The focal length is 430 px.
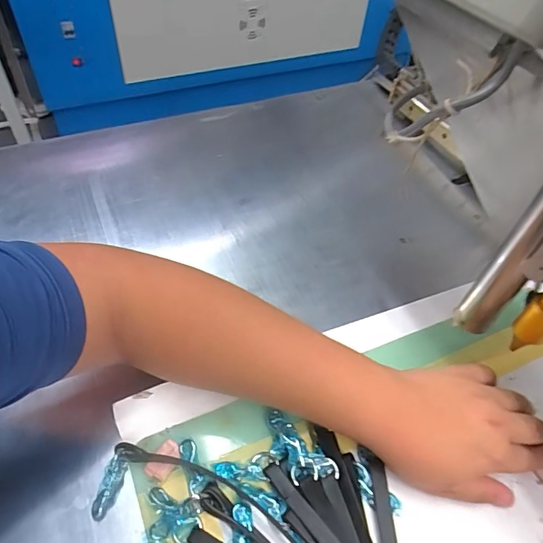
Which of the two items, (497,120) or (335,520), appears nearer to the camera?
(335,520)

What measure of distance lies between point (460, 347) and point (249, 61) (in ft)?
5.488

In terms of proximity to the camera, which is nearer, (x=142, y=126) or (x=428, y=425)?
(x=428, y=425)

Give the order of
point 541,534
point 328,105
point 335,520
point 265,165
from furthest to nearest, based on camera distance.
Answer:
point 328,105
point 265,165
point 541,534
point 335,520

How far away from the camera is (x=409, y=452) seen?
31.7cm

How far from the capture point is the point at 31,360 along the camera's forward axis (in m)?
0.273

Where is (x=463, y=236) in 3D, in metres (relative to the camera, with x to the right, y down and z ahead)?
(0.244, -0.042, 0.571)

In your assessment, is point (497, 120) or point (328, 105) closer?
point (497, 120)

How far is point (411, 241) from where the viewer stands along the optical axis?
55.2 centimetres

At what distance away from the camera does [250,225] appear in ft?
1.811

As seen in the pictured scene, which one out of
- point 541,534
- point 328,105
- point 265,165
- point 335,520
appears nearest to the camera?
point 335,520

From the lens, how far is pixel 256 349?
32.7 cm

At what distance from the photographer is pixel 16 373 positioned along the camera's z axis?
266 millimetres

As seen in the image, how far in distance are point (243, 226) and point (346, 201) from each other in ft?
0.458

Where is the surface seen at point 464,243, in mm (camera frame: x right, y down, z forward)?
(240, -33, 561)

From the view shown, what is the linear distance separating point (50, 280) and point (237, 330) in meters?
0.136

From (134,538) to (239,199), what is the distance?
0.405 m

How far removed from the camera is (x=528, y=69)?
318 mm

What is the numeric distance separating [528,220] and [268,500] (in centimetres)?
28.4

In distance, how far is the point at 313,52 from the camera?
1873 millimetres

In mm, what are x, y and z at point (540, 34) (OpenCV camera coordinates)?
(165, -145, 285)

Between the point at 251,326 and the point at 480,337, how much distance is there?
263 mm

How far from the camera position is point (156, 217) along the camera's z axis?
568 mm
